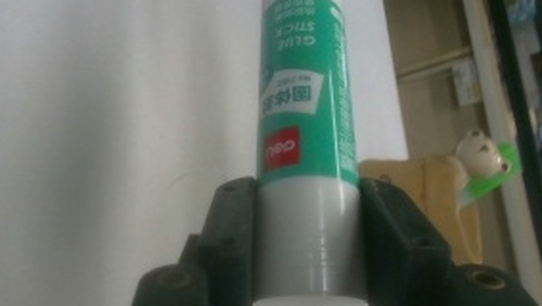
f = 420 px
how far is the spot at (462, 4) from the spot at (389, 121) in real life
I need it in millimeters. A rough figure will do. Just the number.

1302

Camera-wise, the spot at (462, 4) or the spot at (389, 121), which is closer?

spot at (389, 121)

Depth to the spot at (451, 8), please. I need it in millimeters. A rough figure will do. Just the number.

1547

Out of the spot at (161, 90) and the spot at (267, 211), which is closer in?

spot at (267, 211)

For this image, determine the depth of the spot at (203, 125). I need it in millimeters. A rough figure will do. Just the number.

187

The spot at (502, 4): more than 700 mm from the lens or not? Answer yes or no.

Yes

How far is it from the spot at (502, 4) over to the spot at (451, 8)? I need it in millimeters. A rough figure will do. Just the number.

455

